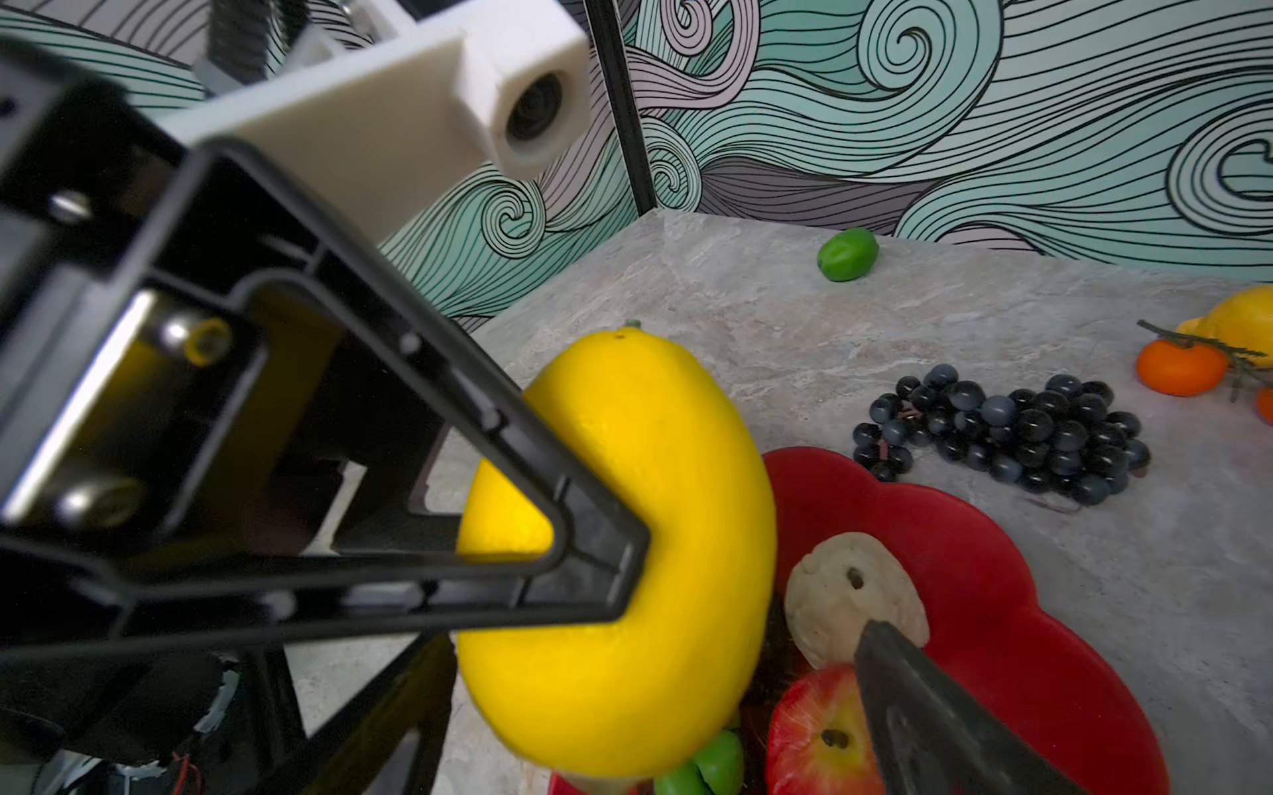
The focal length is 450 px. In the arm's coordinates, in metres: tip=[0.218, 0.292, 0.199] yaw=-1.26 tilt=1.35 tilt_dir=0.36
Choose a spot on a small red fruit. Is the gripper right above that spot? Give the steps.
Small red fruit: pixel (819, 738)
Where the gripper would land: (651, 647)
Gap right in the image ≈ 0.041 m
Gap up in the image ≈ 0.017 m, after correcting for the viewing angle (in raw pixels, the point is below the landing spot)
Image right, in the arm's axes = (cos(yaw), sin(yaw)) = (cos(-1.26), sin(-1.26)) = (0.306, -0.952)
Image up, in the arm's axes = (-sin(yaw), cos(yaw)) = (0.952, 0.306)
Move = gap right * image right + gap up * image up = 0.041 * (0.306, -0.952) + 0.017 * (0.952, 0.306) = (0.029, -0.034) m
New position = tip + move = (0.218, 0.292) + (0.029, -0.034) = (0.247, 0.258) m
Length of the move = sqrt(0.029^2 + (-0.034)^2) = 0.045 m
Lined up (within 0.02 m)? 0.045 >= 0.02, so no
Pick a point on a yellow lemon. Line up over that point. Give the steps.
Yellow lemon: pixel (603, 699)
Where the gripper would land: (651, 647)
Gap right in the image ≈ -0.004 m
Gap up in the image ≈ -0.013 m
Image right, in the arm's axes = (cos(yaw), sin(yaw)) = (cos(-1.26), sin(-1.26)) = (0.306, -0.952)
Image up, in the arm's axes = (-sin(yaw), cos(yaw)) = (0.952, 0.306)
Move = gap right * image right + gap up * image up = -0.004 * (0.306, -0.952) + (-0.013) * (0.952, 0.306) = (-0.014, 0.000) m
New position = tip + move = (0.218, 0.292) + (-0.014, 0.000) = (0.204, 0.292) m
Length of the move = sqrt((-0.014)^2 + 0.000^2) = 0.014 m
Already lined up (within 0.02 m)? 0.014 < 0.02, so yes
